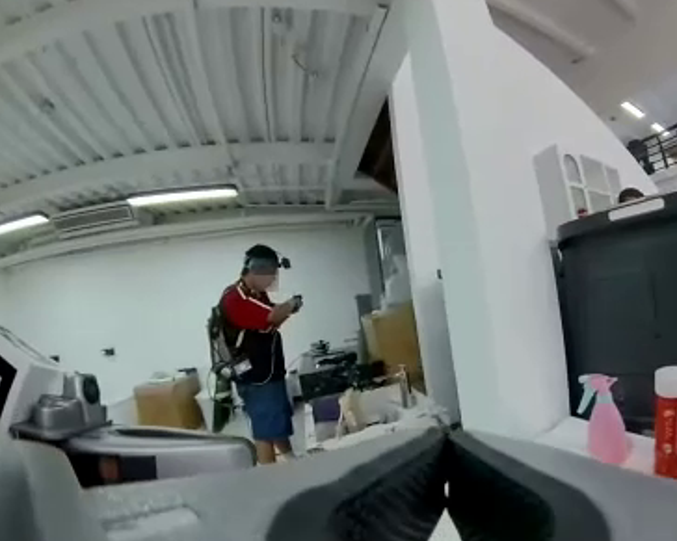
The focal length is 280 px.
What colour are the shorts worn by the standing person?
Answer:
Blue
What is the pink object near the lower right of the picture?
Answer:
It is a spray bottle.
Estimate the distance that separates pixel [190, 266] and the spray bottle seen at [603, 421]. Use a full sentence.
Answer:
Measured in 3D, the distance from pixel [190, 266] to the spray bottle seen at [603, 421] is 4.31 m.
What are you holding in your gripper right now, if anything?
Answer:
I don't appear to be holding anything in my gripper.
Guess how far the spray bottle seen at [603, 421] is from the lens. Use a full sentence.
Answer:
The spray bottle seen at [603, 421] is at a depth of 0.33 m.
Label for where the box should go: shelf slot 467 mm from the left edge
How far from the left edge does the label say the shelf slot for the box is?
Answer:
The label says the slot is 467 mm from the left edge.
